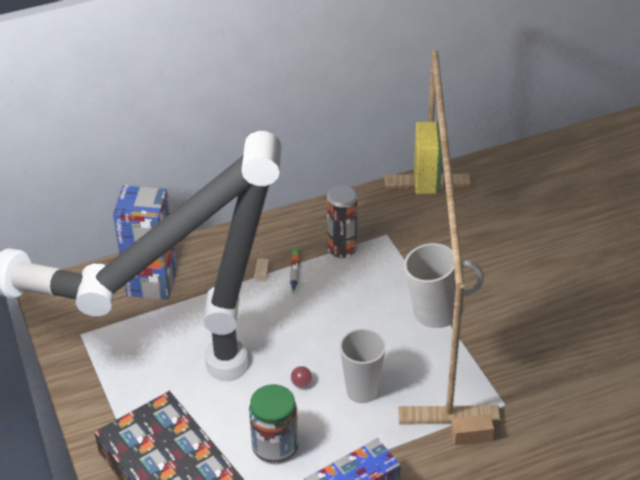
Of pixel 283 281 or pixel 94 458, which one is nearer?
pixel 94 458

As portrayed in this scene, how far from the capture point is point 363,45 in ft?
8.236

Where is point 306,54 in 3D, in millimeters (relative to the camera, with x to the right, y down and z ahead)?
(-25, -343, 2472)

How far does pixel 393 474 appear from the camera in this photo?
1977 millimetres

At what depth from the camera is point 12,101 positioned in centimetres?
229.2

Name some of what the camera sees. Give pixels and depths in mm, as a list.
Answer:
- jar [273,423]: 1993 mm
- sponge [427,158]: 2188 mm

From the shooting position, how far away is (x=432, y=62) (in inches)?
91.13

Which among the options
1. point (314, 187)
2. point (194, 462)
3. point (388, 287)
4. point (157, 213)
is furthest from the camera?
point (314, 187)

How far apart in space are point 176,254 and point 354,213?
0.336 meters

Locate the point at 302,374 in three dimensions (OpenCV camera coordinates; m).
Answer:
(-0.028, 0.216, 2.146)

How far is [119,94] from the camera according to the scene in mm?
2369

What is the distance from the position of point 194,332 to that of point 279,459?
31.3 centimetres

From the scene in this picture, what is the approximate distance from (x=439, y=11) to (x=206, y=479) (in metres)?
1.035

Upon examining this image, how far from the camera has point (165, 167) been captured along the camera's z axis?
252.2cm

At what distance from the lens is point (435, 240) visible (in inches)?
95.00

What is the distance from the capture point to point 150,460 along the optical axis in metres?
2.007

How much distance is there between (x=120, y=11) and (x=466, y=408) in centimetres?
87.6

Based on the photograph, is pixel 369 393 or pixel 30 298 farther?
pixel 30 298
